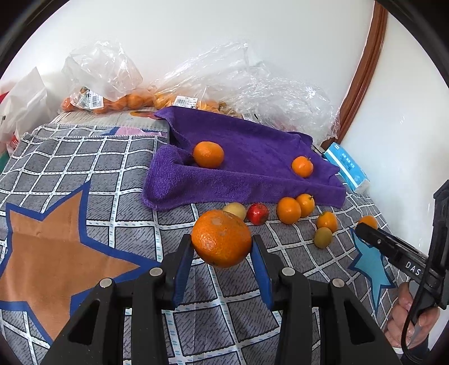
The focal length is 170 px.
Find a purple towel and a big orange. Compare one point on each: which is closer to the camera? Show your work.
Purple towel: at (250, 184), depth ≈ 19.1 cm
Big orange: at (220, 236), depth ≈ 9.9 cm
Comparison: 9.9 < 19.1
Answer: big orange
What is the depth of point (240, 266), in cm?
14.2
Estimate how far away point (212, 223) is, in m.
0.105
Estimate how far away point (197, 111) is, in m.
0.307
